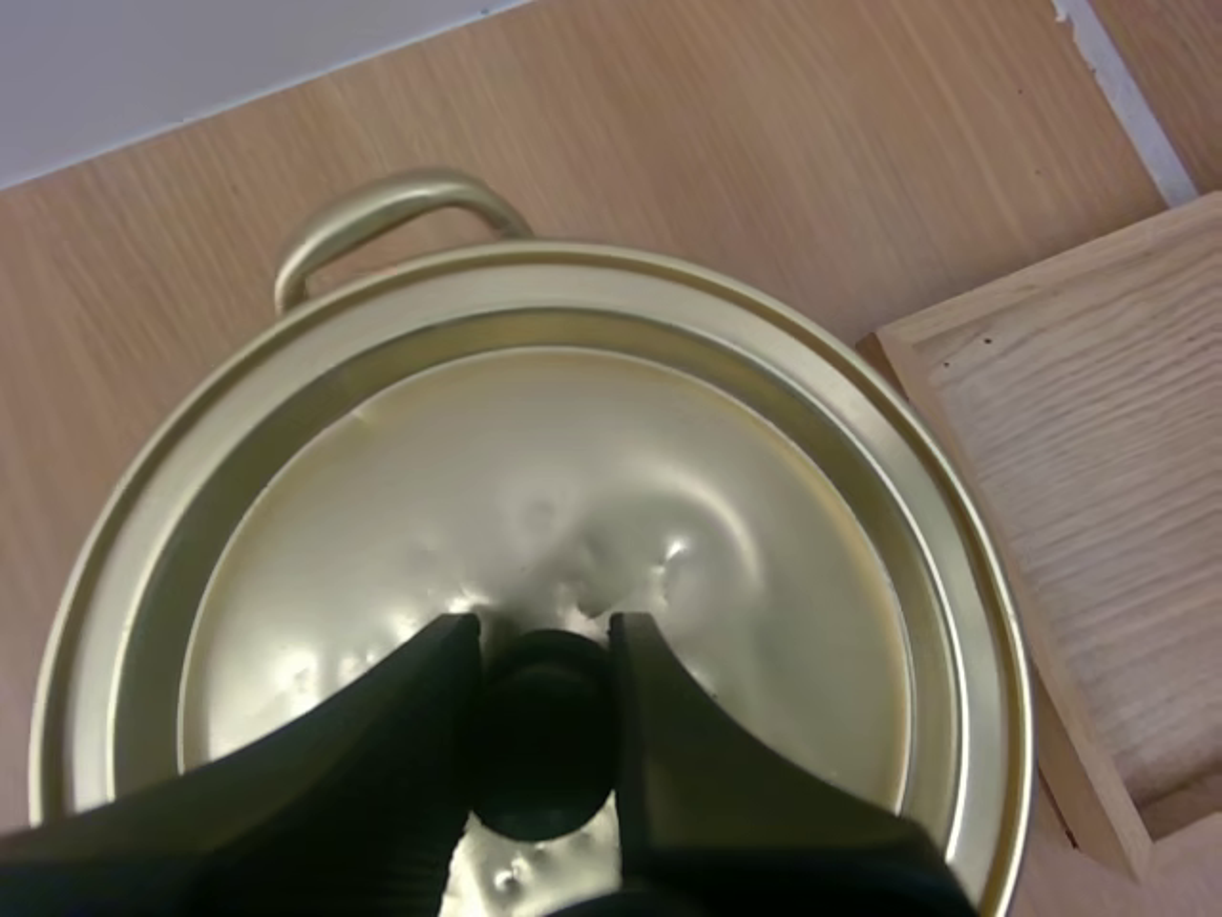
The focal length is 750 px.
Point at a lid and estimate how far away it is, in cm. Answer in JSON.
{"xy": [527, 434], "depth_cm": 14.1}
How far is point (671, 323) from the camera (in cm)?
14.0
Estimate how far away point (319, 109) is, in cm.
23.2
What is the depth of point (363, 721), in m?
0.09
